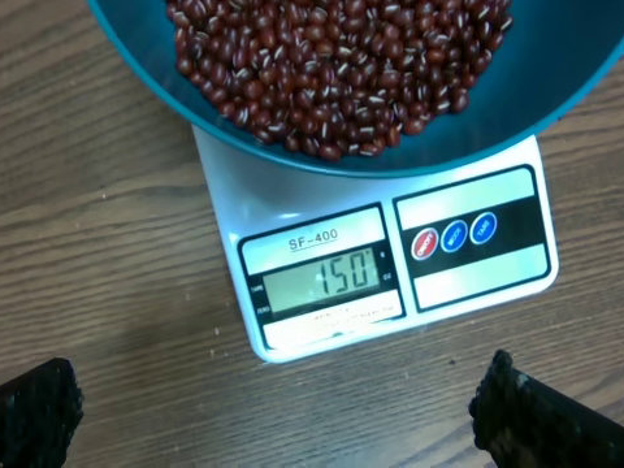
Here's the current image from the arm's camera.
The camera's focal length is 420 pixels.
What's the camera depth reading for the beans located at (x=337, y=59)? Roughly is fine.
Around 0.17 m.

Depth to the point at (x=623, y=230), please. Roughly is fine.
Around 0.23 m.

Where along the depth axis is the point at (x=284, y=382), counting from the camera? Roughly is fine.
Around 0.21 m.

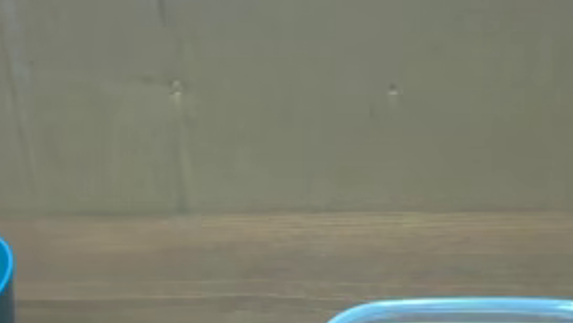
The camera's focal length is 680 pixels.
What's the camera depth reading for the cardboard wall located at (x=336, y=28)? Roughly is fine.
Around 0.58 m.

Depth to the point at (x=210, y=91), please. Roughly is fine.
Around 0.61 m.

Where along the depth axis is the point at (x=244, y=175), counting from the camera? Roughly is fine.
Around 0.63 m.

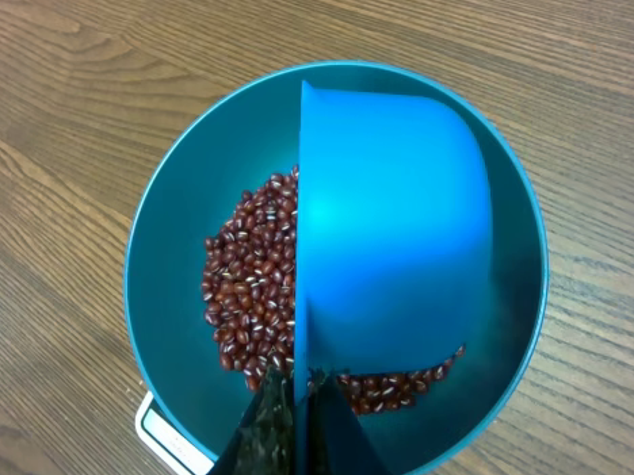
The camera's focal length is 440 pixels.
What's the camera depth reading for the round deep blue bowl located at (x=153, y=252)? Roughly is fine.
Around 0.20 m.

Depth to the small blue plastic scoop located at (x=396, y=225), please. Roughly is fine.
Around 0.09 m.

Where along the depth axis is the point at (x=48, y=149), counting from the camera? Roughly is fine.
Around 0.35 m.

